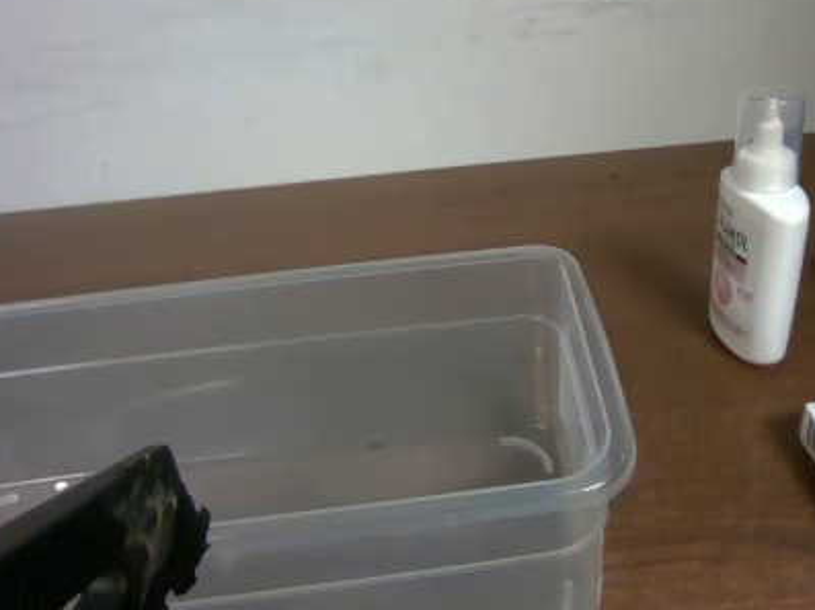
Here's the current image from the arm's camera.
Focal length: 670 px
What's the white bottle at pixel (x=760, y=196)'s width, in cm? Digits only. 4.2
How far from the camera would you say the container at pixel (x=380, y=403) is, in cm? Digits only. 31.1
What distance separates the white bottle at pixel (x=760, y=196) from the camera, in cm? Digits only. 31.5
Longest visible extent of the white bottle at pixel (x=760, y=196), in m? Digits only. 0.138
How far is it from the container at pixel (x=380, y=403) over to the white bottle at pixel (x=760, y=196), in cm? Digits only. 20.4
